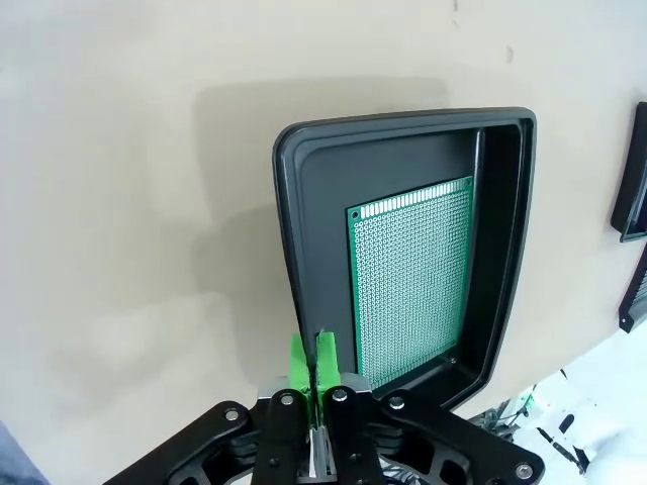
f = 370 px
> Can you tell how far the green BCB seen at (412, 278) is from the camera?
about 17.9 cm
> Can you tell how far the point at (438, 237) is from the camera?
about 17.7 cm
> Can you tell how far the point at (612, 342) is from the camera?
about 134.9 cm
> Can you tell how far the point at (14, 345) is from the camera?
about 15.7 cm
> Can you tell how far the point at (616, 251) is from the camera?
about 40.6 cm
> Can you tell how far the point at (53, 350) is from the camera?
about 16.9 cm
